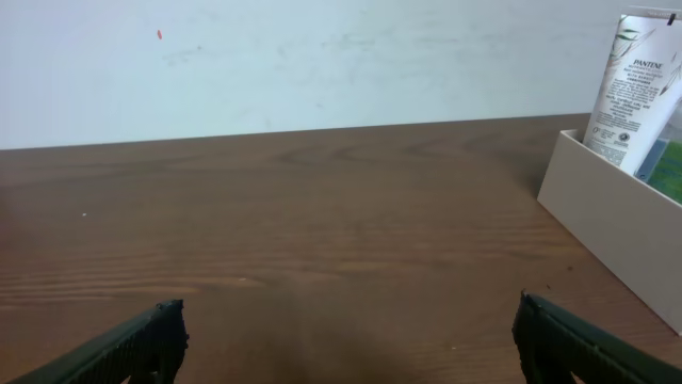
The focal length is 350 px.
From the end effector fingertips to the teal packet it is 41.4 cm.
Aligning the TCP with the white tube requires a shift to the right.
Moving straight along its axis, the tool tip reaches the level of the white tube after 23.2 cm.
